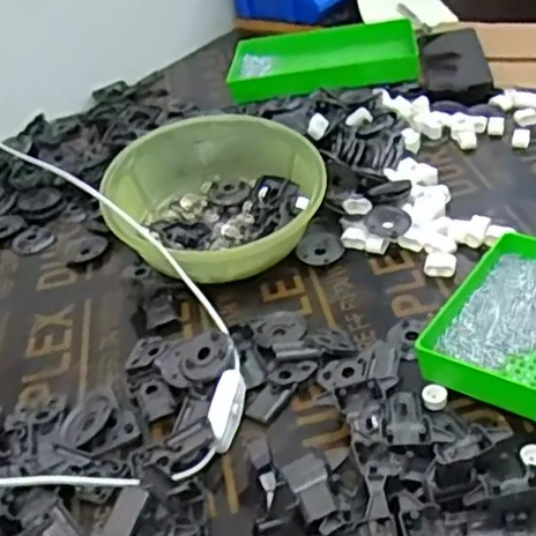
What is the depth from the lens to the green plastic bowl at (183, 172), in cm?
68.9
